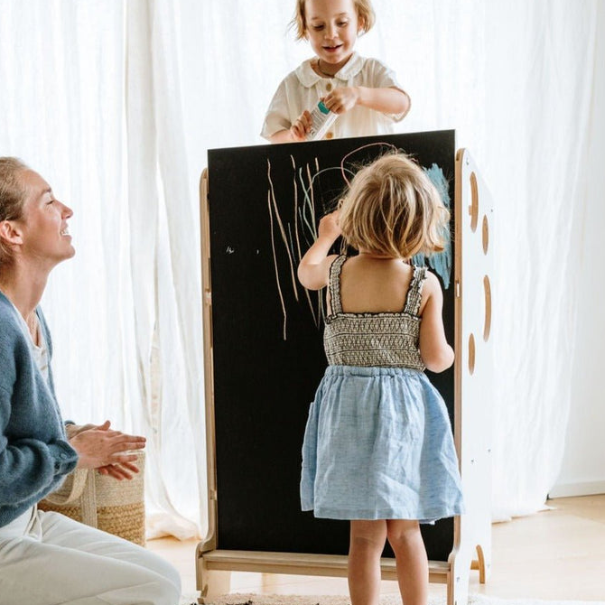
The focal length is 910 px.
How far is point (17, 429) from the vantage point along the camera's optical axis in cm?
153

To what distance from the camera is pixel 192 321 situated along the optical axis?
254 centimetres

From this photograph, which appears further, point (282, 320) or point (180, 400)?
point (180, 400)

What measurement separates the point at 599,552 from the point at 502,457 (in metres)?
0.47

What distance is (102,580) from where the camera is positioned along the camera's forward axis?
1.57 metres

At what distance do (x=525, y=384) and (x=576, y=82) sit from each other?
36.0 inches

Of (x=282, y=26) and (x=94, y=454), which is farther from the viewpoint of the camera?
(x=282, y=26)

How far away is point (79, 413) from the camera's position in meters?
2.45

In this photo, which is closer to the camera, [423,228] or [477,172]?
[423,228]

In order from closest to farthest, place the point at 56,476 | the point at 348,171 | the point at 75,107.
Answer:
the point at 56,476 < the point at 348,171 < the point at 75,107

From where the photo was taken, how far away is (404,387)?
1.56 metres

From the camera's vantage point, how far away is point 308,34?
205 centimetres

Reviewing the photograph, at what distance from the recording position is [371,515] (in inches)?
59.1

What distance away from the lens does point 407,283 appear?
5.16ft

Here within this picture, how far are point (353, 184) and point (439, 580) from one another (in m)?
0.78

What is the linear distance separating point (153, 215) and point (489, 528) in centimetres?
123

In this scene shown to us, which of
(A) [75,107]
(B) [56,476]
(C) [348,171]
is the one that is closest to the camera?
(B) [56,476]

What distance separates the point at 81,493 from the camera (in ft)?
6.51

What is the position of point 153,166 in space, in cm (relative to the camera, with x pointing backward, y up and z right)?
(-257, 39, -42)

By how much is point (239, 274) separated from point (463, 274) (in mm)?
458

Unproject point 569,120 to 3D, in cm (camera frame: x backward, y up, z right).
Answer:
(-273, 54, 80)

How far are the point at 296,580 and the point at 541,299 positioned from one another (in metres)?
1.14

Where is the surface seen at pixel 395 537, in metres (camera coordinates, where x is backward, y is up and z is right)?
(-1.56, -0.40, 0.16)
